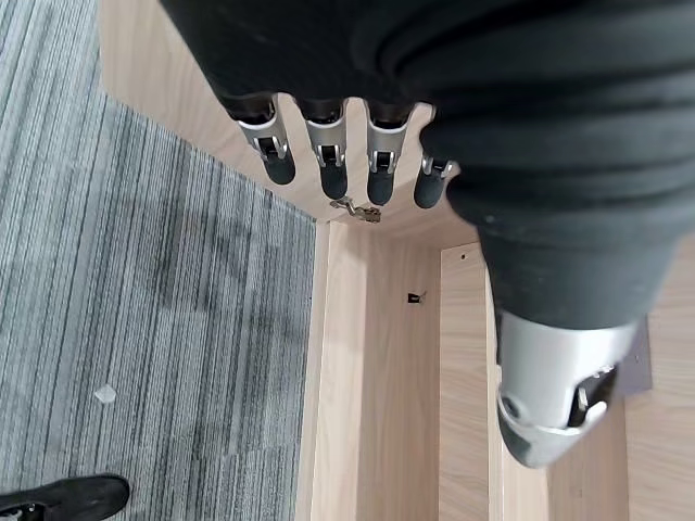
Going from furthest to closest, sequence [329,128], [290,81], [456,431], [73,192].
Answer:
[456,431]
[73,192]
[329,128]
[290,81]

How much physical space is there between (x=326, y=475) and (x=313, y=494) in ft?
0.12

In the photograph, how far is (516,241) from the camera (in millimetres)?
65

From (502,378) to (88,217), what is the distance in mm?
628

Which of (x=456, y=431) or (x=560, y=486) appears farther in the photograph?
(x=456, y=431)

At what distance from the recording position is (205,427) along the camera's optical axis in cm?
58.4

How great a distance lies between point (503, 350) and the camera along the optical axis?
0.278ft

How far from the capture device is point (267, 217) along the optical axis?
0.68 m

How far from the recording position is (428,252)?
2.769 ft

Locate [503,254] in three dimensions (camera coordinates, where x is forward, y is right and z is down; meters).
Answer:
(0.069, 0.030, -0.005)

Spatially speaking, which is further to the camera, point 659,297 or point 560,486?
point 659,297

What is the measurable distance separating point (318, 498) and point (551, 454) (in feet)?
2.16

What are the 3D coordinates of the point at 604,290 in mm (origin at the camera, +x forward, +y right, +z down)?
(63, 46, 2)

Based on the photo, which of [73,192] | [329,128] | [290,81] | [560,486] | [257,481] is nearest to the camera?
[290,81]

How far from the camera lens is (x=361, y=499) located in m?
0.67

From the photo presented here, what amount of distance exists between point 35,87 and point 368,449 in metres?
0.83

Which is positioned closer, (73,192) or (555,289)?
(555,289)

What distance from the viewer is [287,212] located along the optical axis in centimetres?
70.9

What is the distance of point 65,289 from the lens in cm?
49.4

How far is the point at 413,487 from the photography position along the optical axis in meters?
0.75

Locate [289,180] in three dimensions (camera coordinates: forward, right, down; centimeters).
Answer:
(17.5, -3.4, -5.1)
